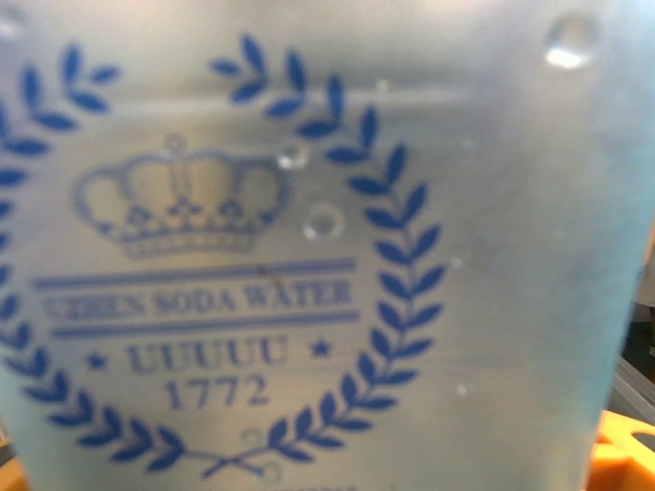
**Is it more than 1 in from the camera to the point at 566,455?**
yep

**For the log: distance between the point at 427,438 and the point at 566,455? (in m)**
~0.019 m

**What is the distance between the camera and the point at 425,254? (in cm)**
~4.8 cm

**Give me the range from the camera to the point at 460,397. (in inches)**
~2.0 in

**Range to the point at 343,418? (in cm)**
~5.3 cm

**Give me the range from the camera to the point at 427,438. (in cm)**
~5.2 cm

